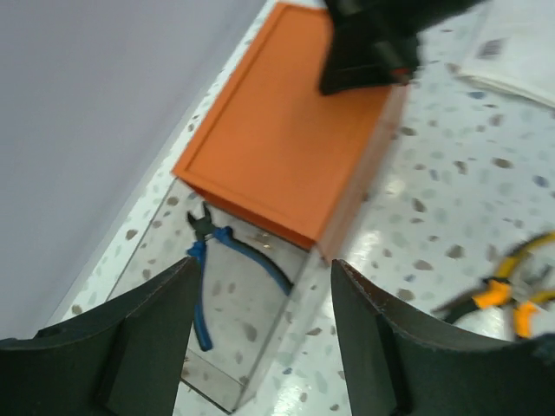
**If you number the objects in this photo along a horizontal line so that the orange-and-black pliers at pixel (521, 292) gets a larger number than the blue-handled pliers at pixel (203, 225), do you start counting from the right or left?**
left

**If the blue-handled pliers at pixel (203, 225) drifted to the right in the image, would it gain clearance from the orange-and-black pliers at pixel (521, 292)?**
no

